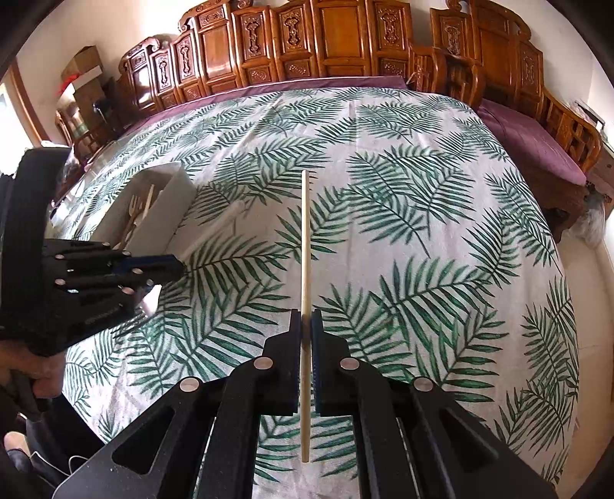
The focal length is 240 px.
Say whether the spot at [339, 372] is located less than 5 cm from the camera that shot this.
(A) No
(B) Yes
(A) No
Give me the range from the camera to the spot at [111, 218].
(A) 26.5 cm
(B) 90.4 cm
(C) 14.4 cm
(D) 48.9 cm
(A) 26.5 cm
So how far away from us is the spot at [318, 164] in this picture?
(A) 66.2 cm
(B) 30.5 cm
(B) 30.5 cm
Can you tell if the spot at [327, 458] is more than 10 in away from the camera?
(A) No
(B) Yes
(A) No
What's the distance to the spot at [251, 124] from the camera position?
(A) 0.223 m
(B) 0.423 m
(B) 0.423 m
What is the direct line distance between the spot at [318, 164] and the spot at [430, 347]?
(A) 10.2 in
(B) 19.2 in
(A) 10.2 in
